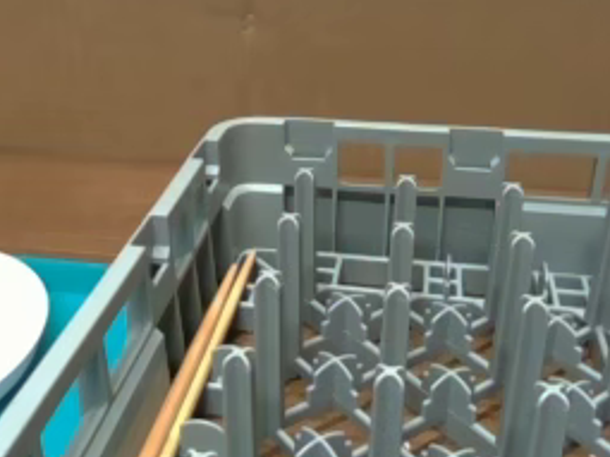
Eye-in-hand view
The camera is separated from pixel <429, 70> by 58cm.
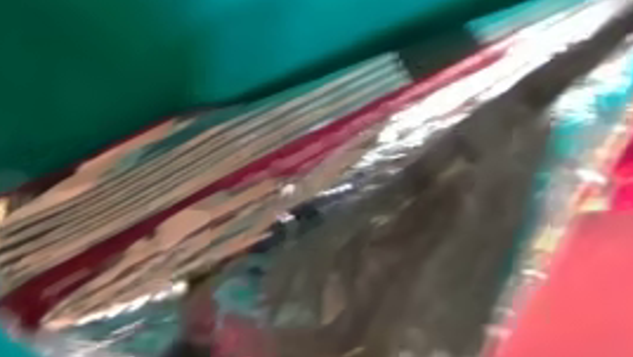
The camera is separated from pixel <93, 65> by 9cm.
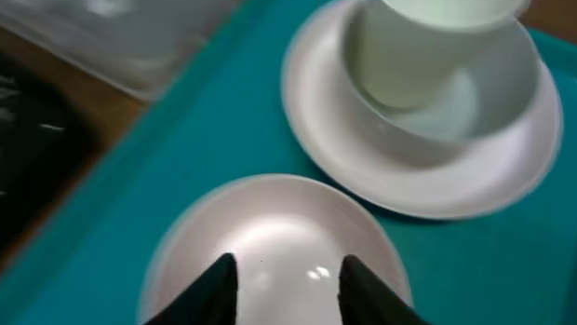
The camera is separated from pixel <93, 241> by 19cm.
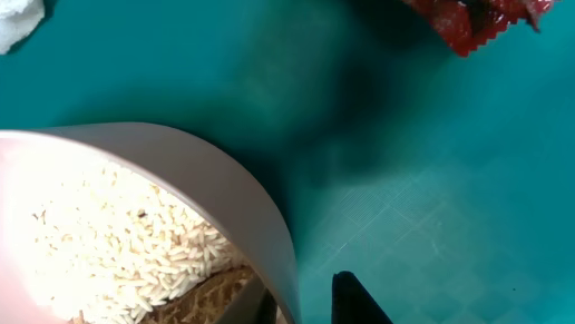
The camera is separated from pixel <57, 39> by 12cm.
